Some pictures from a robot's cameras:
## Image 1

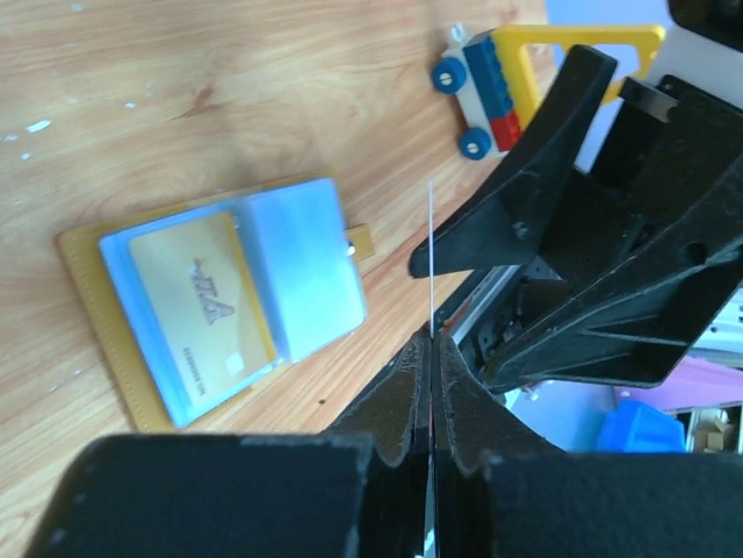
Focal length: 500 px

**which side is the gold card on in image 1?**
Left

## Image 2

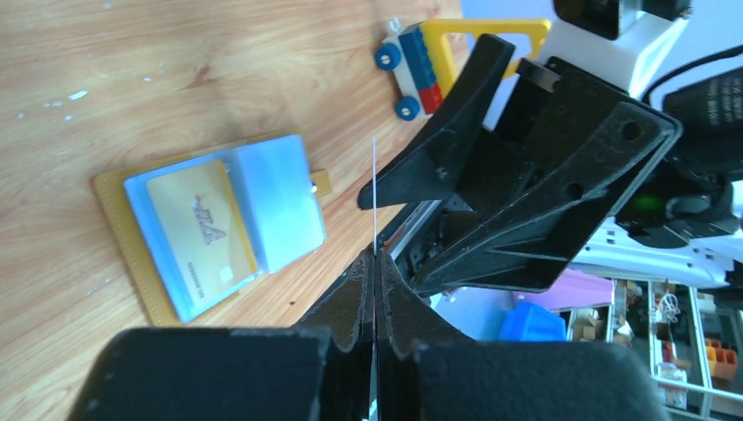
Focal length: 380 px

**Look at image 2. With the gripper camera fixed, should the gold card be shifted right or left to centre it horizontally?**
Right

